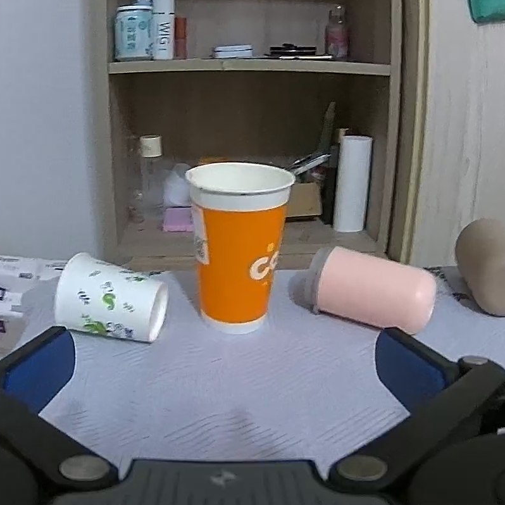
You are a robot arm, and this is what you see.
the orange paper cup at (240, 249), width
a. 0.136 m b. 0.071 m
b
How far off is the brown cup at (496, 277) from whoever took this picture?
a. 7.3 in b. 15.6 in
b
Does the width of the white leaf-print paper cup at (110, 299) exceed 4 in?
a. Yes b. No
b
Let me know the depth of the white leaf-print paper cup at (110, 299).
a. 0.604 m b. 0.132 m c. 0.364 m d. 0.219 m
c
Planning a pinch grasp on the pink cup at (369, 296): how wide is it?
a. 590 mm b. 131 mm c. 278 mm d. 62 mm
d
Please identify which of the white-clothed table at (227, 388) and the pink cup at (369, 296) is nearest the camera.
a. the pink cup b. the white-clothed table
b
